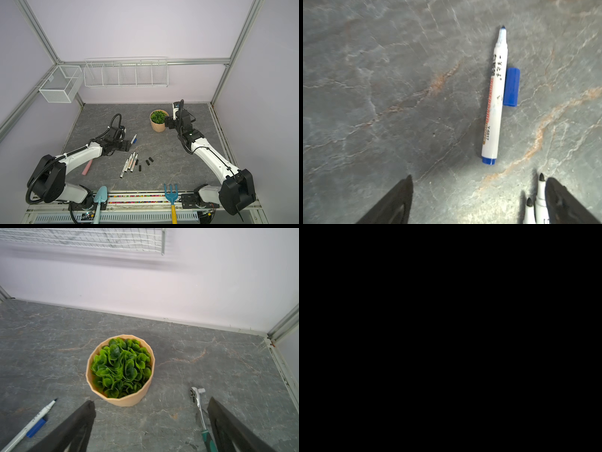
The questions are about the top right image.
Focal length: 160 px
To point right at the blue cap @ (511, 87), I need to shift 3.7 cm right and 2.8 cm up.
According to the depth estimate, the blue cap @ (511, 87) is 15.2 cm from the camera.
